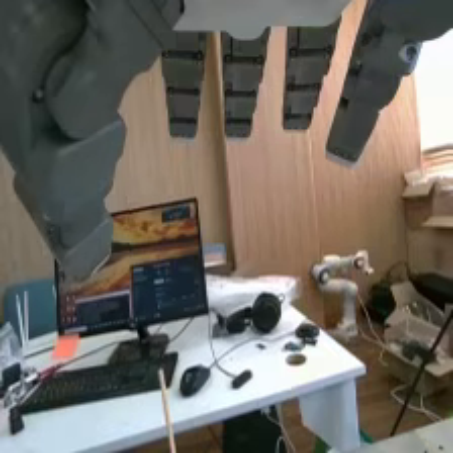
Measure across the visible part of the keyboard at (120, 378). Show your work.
Physical span ≈ 41.9 cm
Endpoints: (30, 395), (172, 370)
Span in the image = √((172 - 30)² + (395 - 370)²) = 144 px
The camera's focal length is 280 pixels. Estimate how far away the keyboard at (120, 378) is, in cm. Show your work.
Depth = focal length · physical span / span in the image = 280 · 41.9 / 144 = 81.5 cm
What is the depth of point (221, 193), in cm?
267.0
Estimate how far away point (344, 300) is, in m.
2.442
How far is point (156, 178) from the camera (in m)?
2.568
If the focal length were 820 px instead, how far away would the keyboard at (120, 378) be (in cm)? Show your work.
Depth = focal length · physical span / span in the image = 820 · 41.9 / 144 = 238.6 cm
